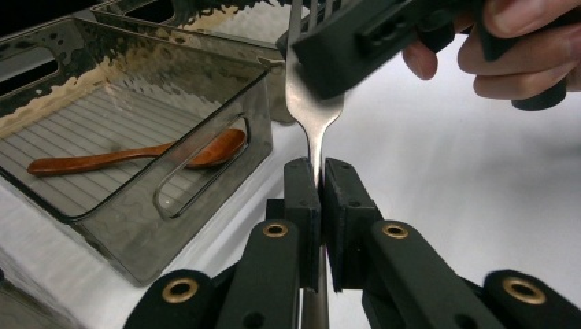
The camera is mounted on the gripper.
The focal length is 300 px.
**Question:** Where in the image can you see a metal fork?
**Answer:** (311, 108)

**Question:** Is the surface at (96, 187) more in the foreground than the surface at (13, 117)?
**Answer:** Yes.

